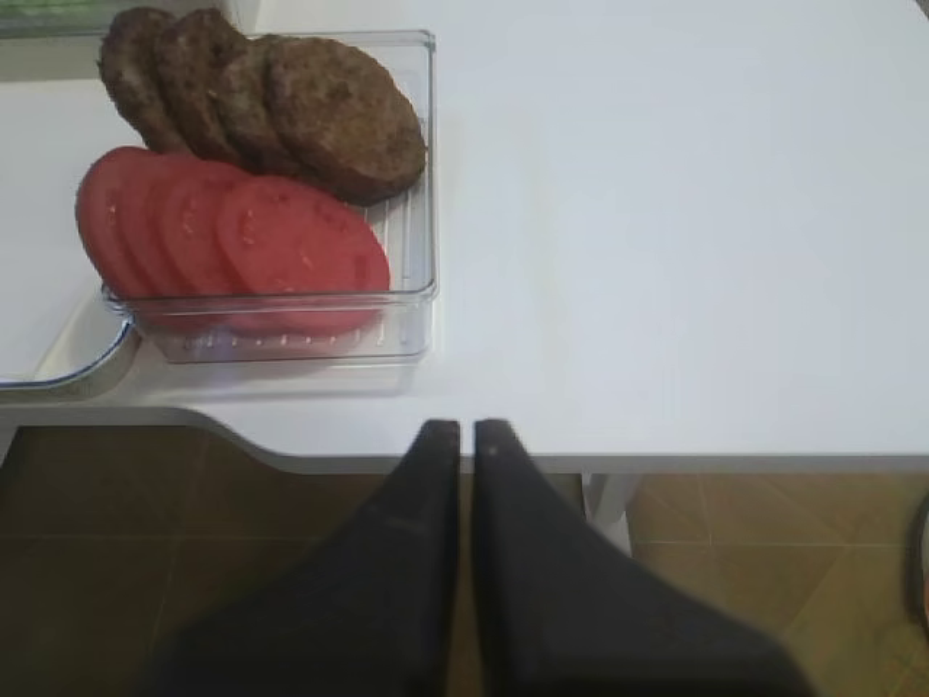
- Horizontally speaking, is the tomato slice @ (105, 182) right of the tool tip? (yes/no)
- No
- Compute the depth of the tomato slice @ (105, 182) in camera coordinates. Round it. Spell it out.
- Twenty-nine centimetres
